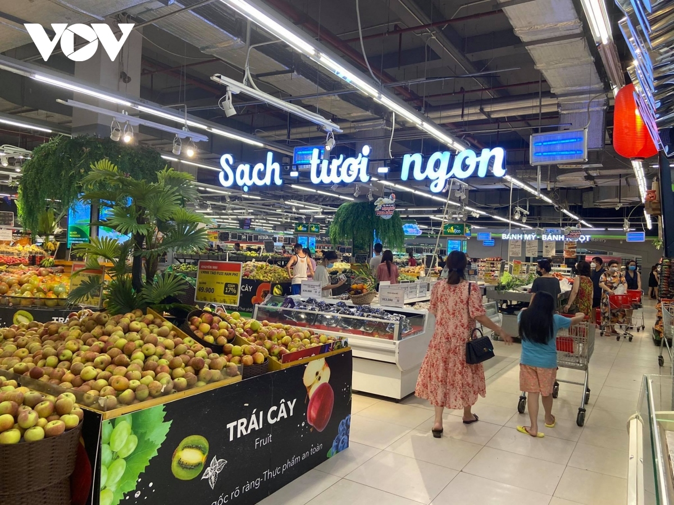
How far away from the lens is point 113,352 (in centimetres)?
274

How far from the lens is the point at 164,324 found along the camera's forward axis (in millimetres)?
3215

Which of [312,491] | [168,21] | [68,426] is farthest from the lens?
[168,21]

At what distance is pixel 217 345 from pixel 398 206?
67.3 feet

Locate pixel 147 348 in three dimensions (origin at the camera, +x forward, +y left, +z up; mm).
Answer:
(2828, 1124, -573)

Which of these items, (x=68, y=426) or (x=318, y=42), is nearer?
(x=68, y=426)

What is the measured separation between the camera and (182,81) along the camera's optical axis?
12.2 metres

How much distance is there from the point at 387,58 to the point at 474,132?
351 cm

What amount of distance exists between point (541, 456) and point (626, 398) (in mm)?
2609

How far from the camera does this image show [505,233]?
30.4m

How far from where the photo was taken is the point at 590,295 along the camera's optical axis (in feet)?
26.8

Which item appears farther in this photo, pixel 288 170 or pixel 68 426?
pixel 288 170

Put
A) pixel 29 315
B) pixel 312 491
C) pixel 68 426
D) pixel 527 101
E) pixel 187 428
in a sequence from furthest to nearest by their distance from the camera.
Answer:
pixel 527 101 → pixel 29 315 → pixel 312 491 → pixel 187 428 → pixel 68 426

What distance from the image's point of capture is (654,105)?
7.48 ft

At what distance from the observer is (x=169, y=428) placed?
2.52 metres

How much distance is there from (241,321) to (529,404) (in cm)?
276

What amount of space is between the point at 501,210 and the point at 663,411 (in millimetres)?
25846

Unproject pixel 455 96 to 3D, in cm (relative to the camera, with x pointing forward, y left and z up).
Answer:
(1242, -310, 407)

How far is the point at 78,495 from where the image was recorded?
2.26 m

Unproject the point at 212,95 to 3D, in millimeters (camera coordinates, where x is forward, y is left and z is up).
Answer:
(13273, 3473, 4398)

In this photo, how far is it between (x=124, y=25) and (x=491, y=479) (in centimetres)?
443

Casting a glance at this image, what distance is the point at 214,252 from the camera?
15.1 metres

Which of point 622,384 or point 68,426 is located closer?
point 68,426
